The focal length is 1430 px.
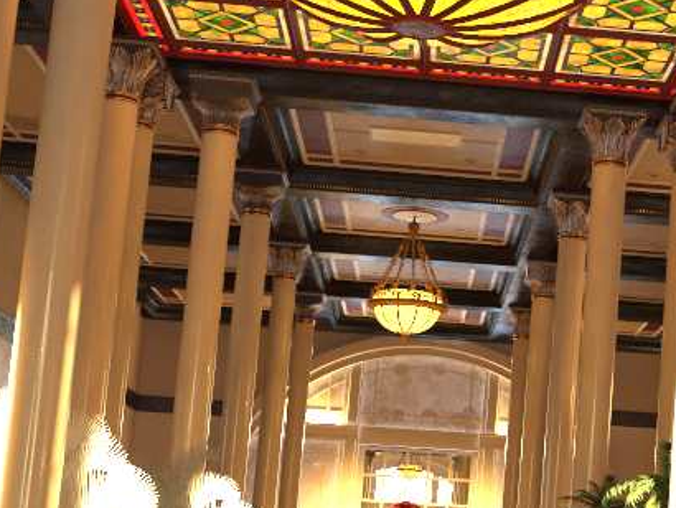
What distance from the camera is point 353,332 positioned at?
30327mm

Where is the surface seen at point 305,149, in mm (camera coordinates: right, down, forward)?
(-364, -1279, 18233)

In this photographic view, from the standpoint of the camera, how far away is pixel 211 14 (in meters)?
14.0

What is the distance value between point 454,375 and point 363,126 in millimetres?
14112

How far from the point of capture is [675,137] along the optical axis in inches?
566

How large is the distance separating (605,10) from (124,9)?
449 centimetres

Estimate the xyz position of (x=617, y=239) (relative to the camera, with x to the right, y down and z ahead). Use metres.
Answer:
(2.83, -0.15, 14.35)

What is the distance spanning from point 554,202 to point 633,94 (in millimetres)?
3269

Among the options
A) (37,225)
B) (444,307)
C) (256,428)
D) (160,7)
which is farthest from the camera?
(256,428)

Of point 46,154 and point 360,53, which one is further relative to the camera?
point 360,53

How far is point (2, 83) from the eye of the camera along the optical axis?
10.0 m

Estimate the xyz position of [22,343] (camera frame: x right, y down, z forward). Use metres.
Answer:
(-1.78, 0.54, 8.69)

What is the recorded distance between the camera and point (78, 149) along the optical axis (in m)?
8.92

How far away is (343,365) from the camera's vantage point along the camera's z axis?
3041cm

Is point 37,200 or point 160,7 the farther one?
point 160,7

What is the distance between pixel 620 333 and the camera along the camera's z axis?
96.8ft

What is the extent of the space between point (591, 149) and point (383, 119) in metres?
2.91

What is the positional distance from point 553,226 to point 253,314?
4.49m

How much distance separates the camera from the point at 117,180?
1387 cm

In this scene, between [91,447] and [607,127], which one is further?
[607,127]

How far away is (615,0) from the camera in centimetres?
1259

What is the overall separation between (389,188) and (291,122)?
2.22 metres

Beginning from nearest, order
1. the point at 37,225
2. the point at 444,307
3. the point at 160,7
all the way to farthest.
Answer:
the point at 37,225
the point at 160,7
the point at 444,307
